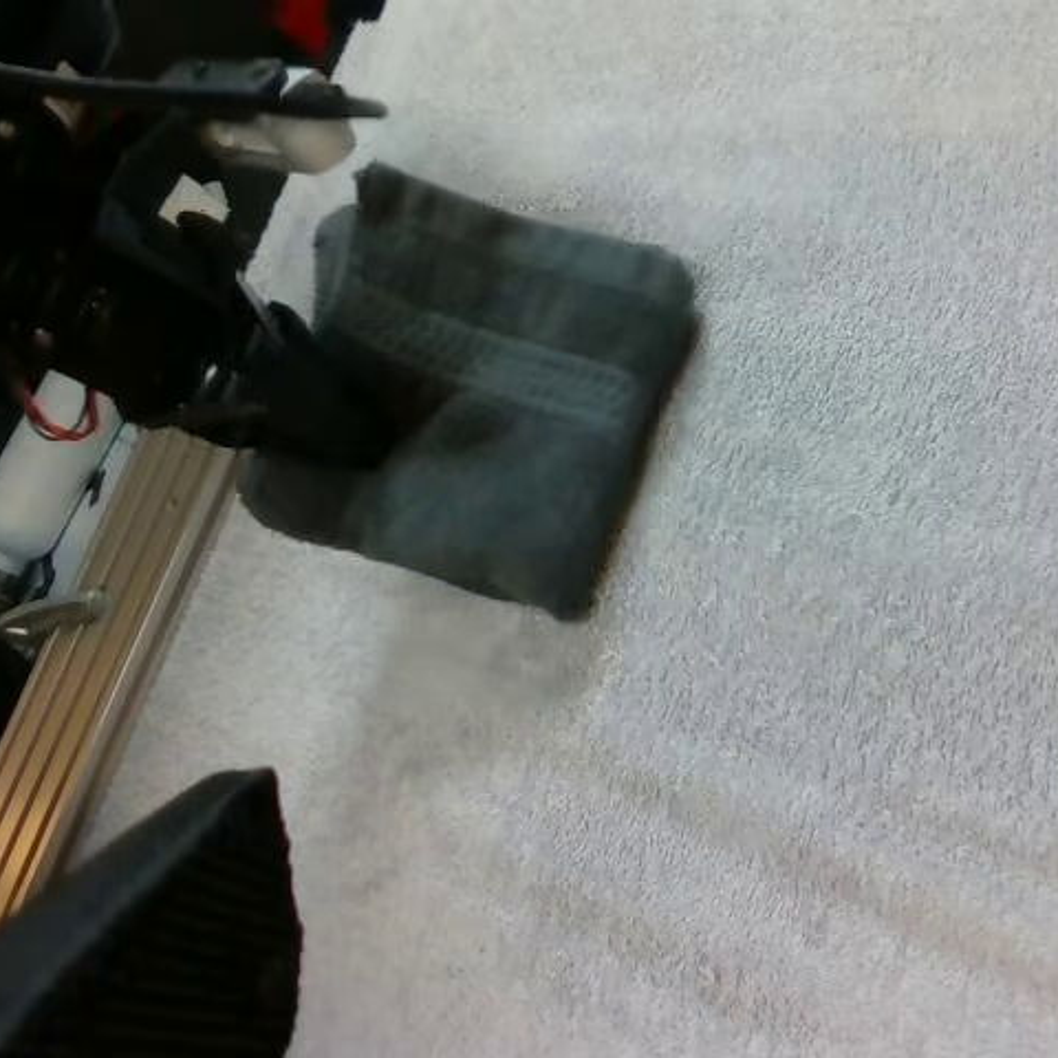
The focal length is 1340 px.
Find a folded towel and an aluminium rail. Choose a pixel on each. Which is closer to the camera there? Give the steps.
Folded towel: pixel (492, 422), depth ≈ 52.9 cm
Aluminium rail: pixel (87, 660), depth ≈ 65.2 cm
Comparison: 52.9 < 65.2
Closer to the camera: folded towel
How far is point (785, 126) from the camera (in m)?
0.55
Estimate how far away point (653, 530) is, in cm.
50.9
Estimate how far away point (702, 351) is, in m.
0.53
